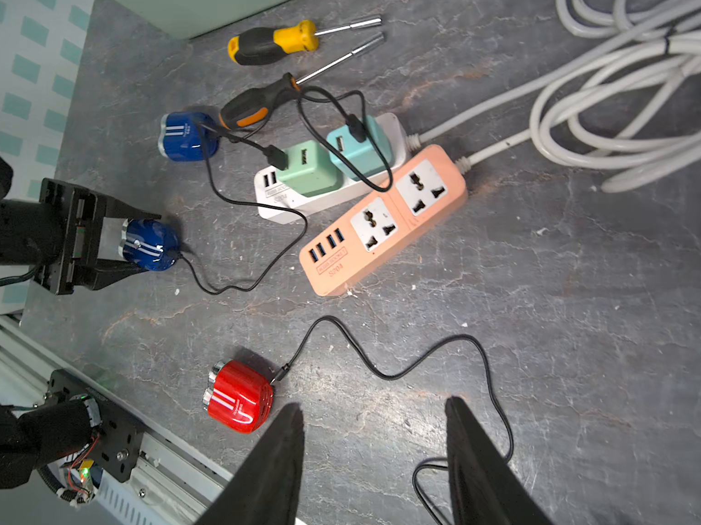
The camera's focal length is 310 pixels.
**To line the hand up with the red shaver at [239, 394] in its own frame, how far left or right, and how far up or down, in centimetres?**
Move the gripper 13.1 cm to the left and 16.1 cm down.

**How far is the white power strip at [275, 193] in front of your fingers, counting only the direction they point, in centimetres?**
The white power strip at [275, 193]: 23.8 cm.

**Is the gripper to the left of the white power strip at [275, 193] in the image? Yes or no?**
No

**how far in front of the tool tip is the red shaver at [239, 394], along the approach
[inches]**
Roughly 5.9 in.

